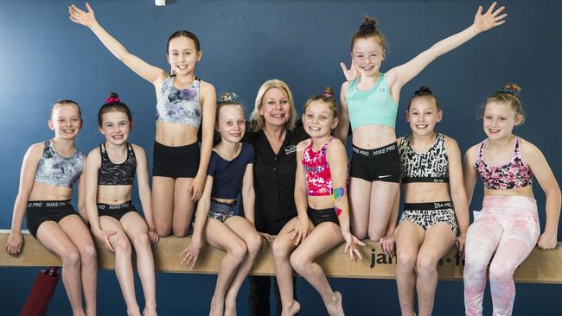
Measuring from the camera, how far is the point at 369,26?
3939 millimetres

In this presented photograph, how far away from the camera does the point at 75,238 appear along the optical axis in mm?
4008

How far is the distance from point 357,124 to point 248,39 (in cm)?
183

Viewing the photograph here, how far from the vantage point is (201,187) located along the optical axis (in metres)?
4.07

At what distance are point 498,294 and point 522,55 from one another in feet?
7.88

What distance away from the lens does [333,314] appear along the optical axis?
12.9ft

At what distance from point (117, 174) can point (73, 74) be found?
70.2 inches

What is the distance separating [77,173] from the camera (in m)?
4.24

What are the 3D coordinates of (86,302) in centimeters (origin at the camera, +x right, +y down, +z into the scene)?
(-114, 85, 401)

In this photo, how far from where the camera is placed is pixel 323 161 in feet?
13.1

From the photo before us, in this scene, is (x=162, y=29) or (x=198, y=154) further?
(x=162, y=29)

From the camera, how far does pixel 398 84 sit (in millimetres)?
3986

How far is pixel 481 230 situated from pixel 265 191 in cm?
131

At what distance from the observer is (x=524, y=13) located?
5.27m

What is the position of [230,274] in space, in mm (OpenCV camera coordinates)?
(-289, 664, 3910)

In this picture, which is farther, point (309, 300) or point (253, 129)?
point (309, 300)

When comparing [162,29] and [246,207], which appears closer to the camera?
[246,207]

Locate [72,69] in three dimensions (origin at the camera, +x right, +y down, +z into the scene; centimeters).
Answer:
(-171, -72, 560)

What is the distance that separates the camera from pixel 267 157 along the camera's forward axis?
4.21 m

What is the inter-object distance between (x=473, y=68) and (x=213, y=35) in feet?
6.79

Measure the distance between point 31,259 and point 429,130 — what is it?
8.14 feet
